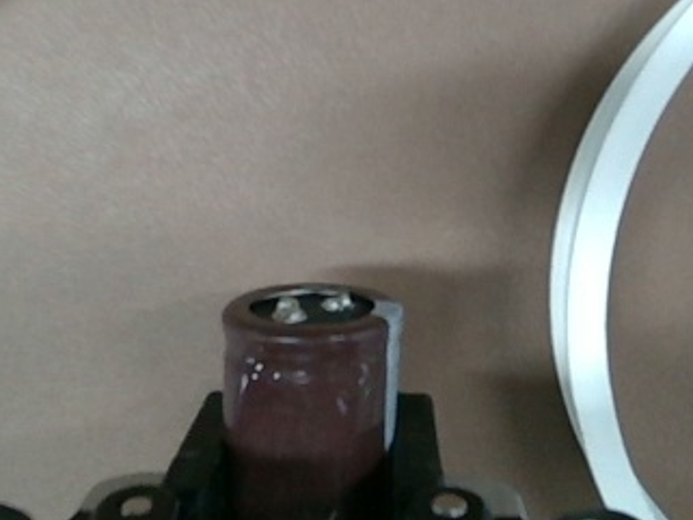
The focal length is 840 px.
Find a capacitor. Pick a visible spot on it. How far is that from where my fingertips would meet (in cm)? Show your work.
Where the fingertips would meet: pixel (315, 472), depth: about 16.4 cm
Capacitor: pixel (309, 395), depth: about 12.7 cm
Forward = object depth - fingertip depth = 12.7 - 16.4 = -3.7 cm
Right of the fingertips: about 0.2 cm
Down from the fingertips: about -2.6 cm
Straight-line distance = sqrt(forward^2 + right^2 + down^2) = sqrt((-3.7)^2 + 0.2^2 + (-2.6)^2) = 4.5 cm
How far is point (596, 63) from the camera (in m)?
0.169
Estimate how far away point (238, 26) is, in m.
0.176
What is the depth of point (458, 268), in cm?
17.4
